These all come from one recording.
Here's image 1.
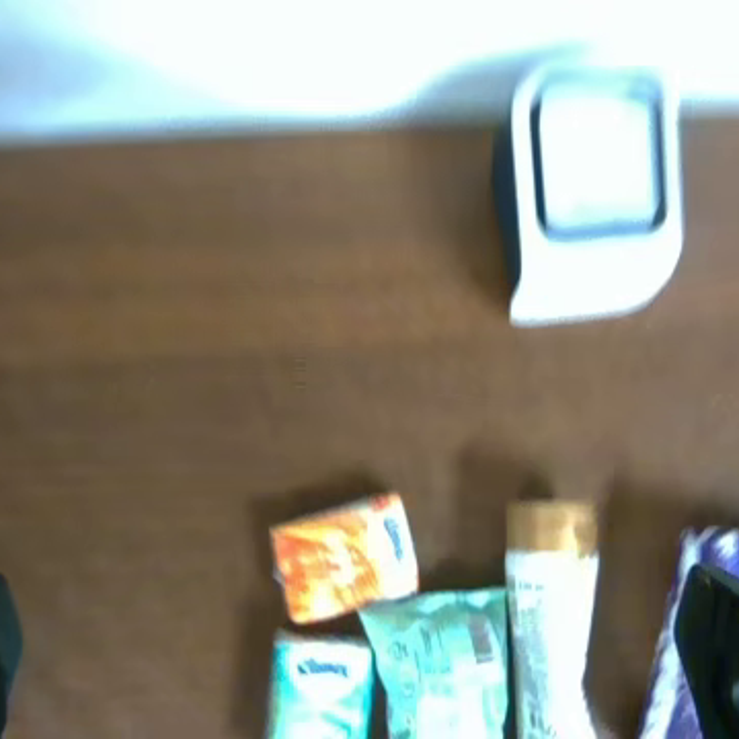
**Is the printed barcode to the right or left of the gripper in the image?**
Right

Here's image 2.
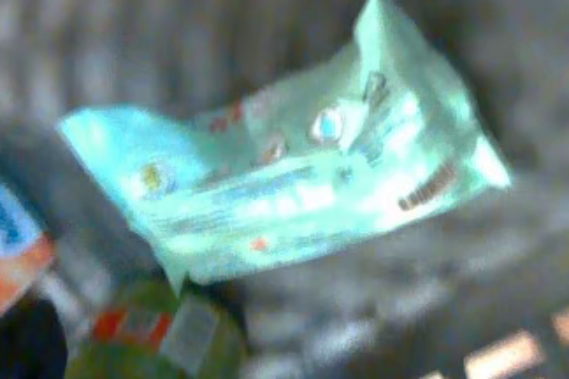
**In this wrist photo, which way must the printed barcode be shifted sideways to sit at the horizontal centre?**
Right

